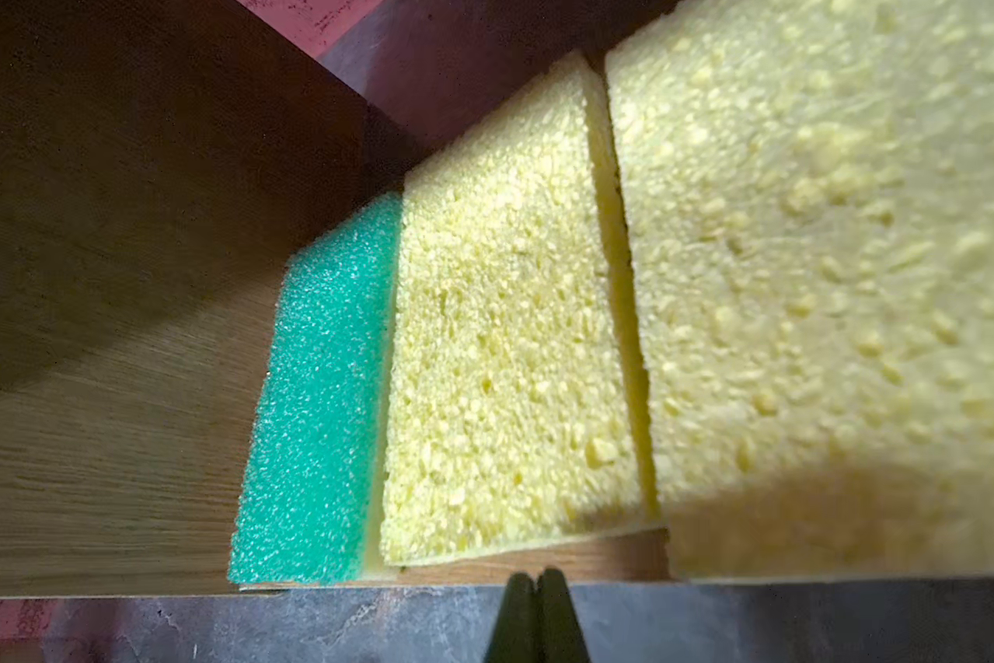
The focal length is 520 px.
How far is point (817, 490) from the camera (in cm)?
8.1
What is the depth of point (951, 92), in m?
0.086
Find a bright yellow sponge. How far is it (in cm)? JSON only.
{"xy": [964, 341], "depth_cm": 7.5}
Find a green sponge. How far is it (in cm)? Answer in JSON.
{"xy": [305, 525], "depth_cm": 15.6}
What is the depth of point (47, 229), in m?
0.178
